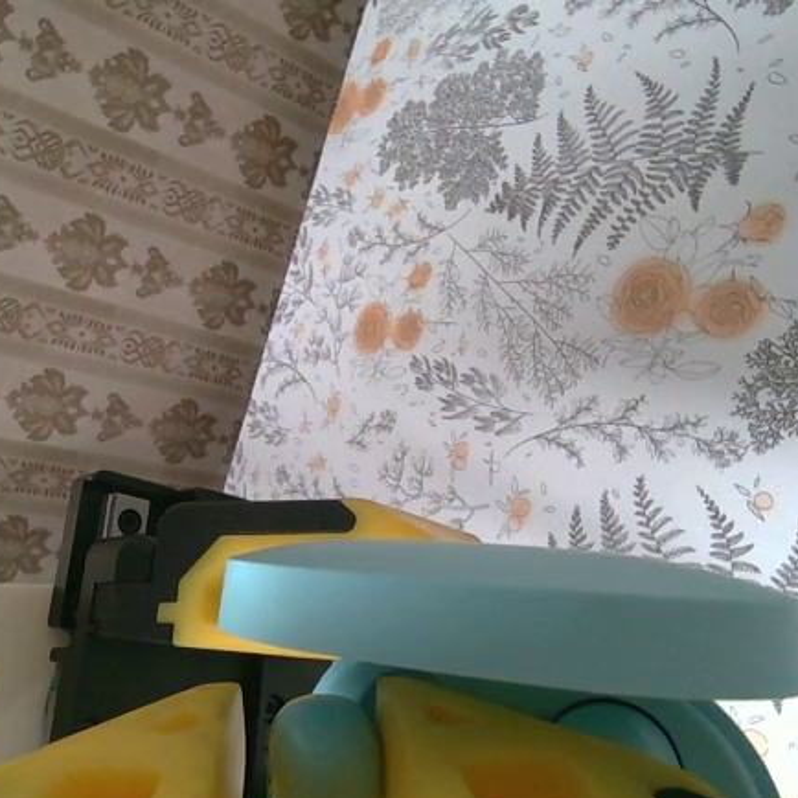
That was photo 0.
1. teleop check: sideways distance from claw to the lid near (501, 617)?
1.5 centimeters to the right, roughly.
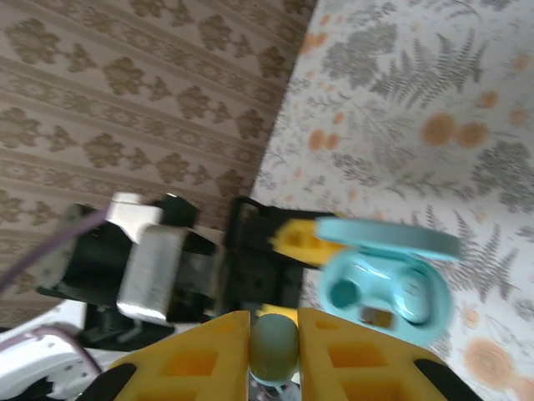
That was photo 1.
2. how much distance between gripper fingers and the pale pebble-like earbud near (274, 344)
I estimate 1.4 centimeters.
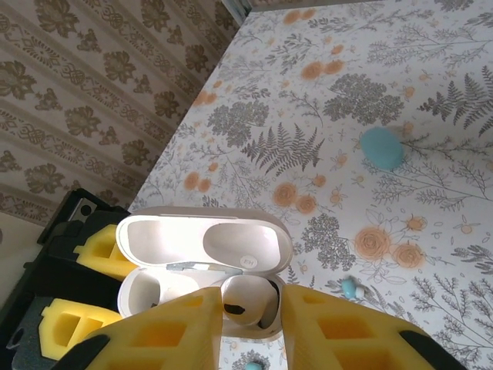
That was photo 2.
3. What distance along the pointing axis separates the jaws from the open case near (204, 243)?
1.2 centimeters from the fingertips.
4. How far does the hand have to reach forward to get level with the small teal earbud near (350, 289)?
19.1 centimeters from the fingertips.
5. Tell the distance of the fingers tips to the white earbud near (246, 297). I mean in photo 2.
0.2 centimeters in a straight line.
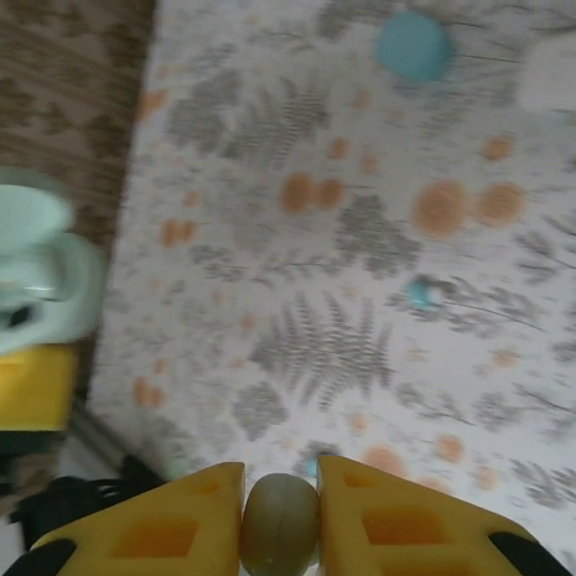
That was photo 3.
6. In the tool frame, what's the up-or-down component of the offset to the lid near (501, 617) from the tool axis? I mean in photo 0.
A correction of 3.4 centimeters up.
